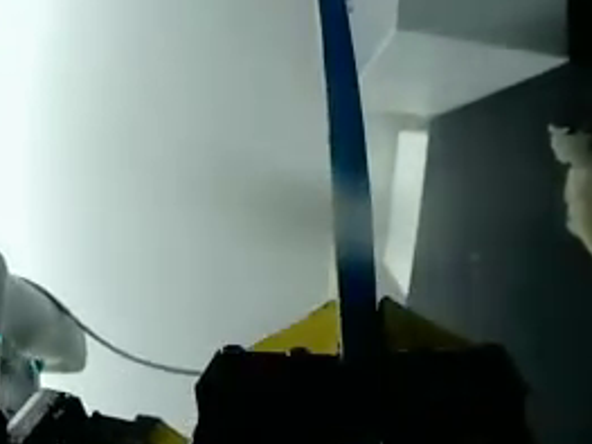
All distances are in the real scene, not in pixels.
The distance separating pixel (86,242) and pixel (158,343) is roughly 0.44 m.
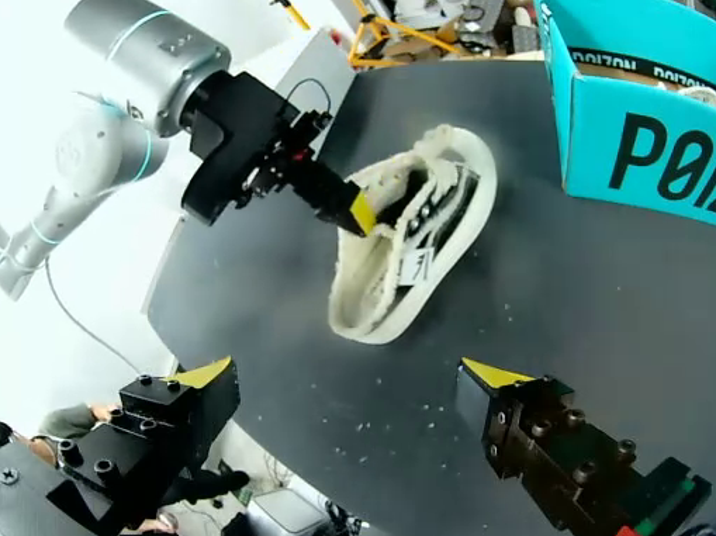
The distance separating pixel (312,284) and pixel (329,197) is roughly 0.16 m.
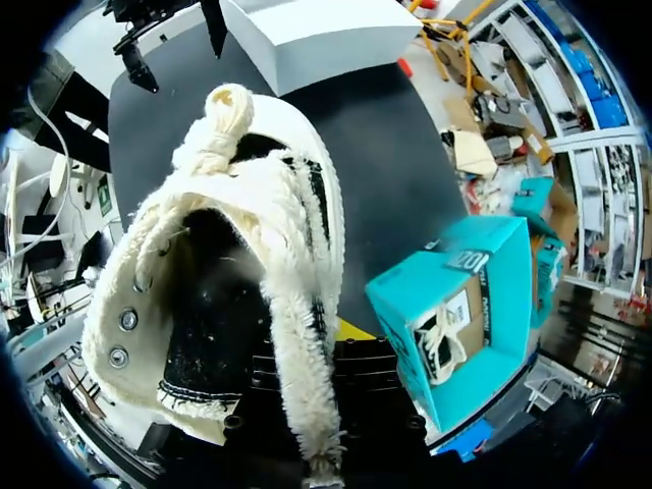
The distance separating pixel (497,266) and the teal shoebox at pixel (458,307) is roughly 0.13 m.
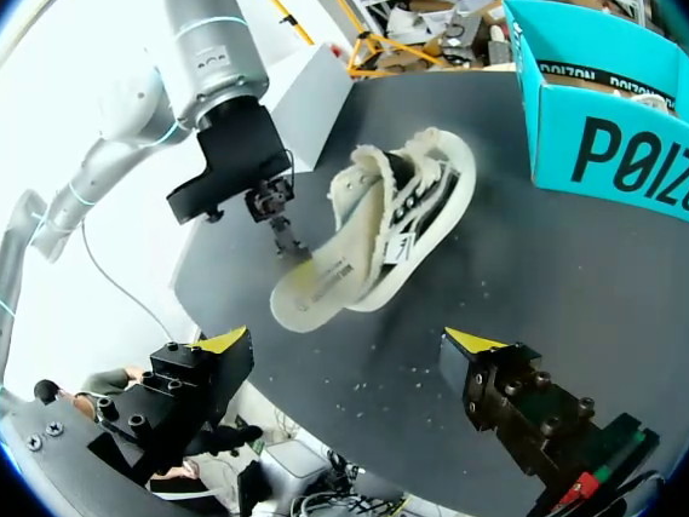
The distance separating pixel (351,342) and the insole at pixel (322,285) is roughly 0.10 m.
